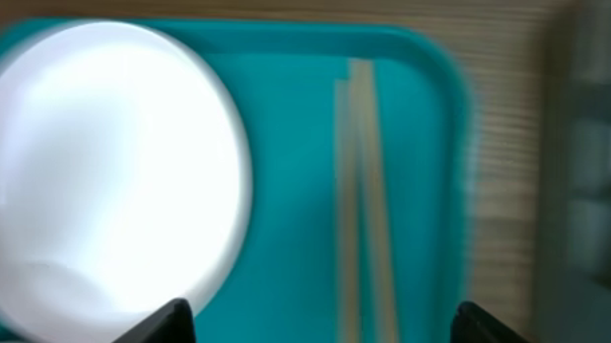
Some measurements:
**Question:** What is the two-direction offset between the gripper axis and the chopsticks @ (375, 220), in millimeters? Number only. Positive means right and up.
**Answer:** (30, -56)

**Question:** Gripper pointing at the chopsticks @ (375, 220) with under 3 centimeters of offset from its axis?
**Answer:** no

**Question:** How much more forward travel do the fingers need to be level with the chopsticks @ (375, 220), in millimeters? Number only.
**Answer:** 134

